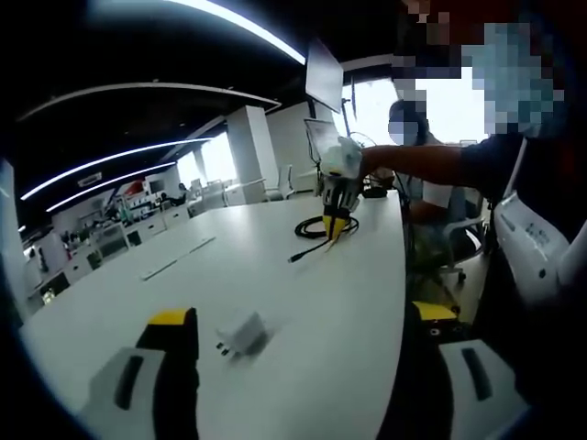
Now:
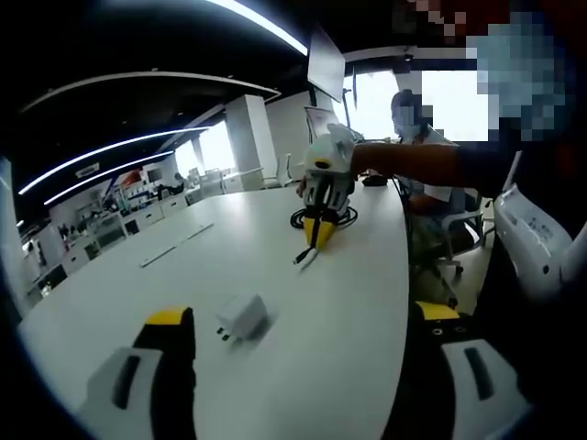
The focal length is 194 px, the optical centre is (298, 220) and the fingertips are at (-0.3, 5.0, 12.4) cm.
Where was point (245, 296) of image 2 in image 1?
[245, 311]
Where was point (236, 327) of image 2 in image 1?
[234, 342]
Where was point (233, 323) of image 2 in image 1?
[232, 338]
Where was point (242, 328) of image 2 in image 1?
[241, 343]
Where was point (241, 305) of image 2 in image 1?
[240, 321]
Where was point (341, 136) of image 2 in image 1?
[349, 149]
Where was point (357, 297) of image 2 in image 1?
[355, 307]
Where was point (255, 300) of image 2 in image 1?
[253, 317]
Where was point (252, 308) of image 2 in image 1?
[250, 324]
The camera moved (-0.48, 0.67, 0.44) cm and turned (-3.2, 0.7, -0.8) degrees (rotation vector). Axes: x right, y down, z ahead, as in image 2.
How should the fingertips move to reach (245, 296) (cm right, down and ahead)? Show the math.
Match in image 1: (245, 311)
Lens distortion: small
Corrected for the turn = (245, 311) rotated by (3.2, -0.7, 0.8) degrees = (243, 298)
Parallax in x = 243 - 245 = -2 px, too small to triangulate
Depth ≈ 20.0 cm
Right of the camera ≈ -6.0 cm
Down from the camera ≈ 8.5 cm
From the fingertips = (right, down, depth) - fingertips = (-6.0, 8.5, 20.0) - (-0.3, 5.0, 12.4) = (-5.7, 3.5, 7.6) cm
Between the fingers? no
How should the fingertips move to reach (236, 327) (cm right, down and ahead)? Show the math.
Match in image 1: (234, 342)
Lens distortion: too large to triangulate
Depth ≈ 16.8 cm
Right of the camera ≈ -6.3 cm
Down from the camera ≈ 10.8 cm
From the fingertips = (right, down, depth) - fingertips = (-6.3, 10.8, 16.8) - (-0.3, 5.0, 12.4) = (-6.0, 5.8, 4.4) cm
Between the fingers? no
